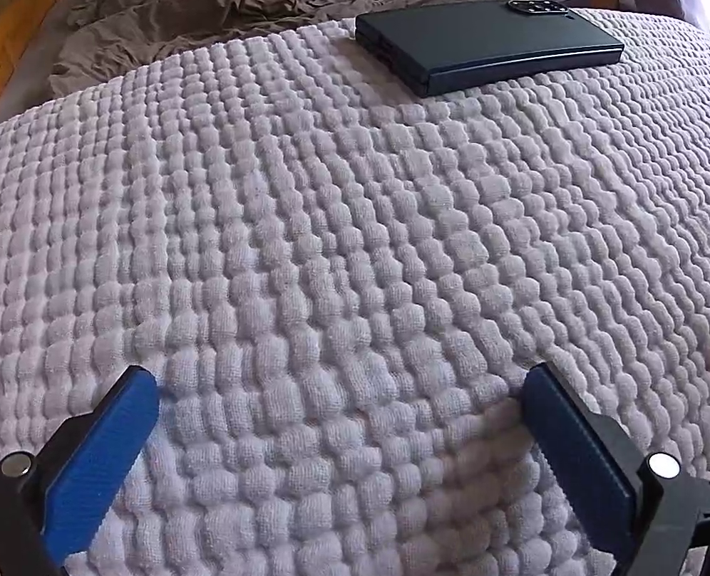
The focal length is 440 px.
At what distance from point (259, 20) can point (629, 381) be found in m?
1.125

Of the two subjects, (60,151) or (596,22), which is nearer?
(60,151)

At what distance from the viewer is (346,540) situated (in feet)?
0.309

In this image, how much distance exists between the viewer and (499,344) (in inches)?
4.78

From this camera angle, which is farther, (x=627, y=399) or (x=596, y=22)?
(x=596, y=22)

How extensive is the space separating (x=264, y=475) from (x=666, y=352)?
131 mm

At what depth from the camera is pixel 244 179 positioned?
0.152m

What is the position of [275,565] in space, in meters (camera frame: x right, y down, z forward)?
(-0.018, 0.068, 0.090)

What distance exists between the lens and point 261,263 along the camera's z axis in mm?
135

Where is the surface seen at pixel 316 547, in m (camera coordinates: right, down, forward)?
(-0.009, 0.064, 0.093)

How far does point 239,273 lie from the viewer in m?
0.132

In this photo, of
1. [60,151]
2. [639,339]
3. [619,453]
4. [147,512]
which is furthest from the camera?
[60,151]

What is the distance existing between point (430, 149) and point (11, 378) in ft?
0.572

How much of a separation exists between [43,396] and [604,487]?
148 millimetres

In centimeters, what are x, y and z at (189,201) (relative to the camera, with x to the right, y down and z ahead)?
(-6.0, -3.1, 14.8)

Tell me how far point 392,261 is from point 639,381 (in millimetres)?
90

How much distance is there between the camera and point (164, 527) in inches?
3.64

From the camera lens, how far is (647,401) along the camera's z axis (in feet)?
0.367

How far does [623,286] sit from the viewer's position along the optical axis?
0.132 meters

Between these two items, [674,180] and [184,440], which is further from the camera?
[674,180]

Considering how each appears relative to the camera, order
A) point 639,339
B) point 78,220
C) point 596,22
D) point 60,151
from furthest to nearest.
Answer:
point 596,22
point 60,151
point 78,220
point 639,339

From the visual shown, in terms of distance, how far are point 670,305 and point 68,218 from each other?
22.9cm

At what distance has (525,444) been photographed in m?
0.107
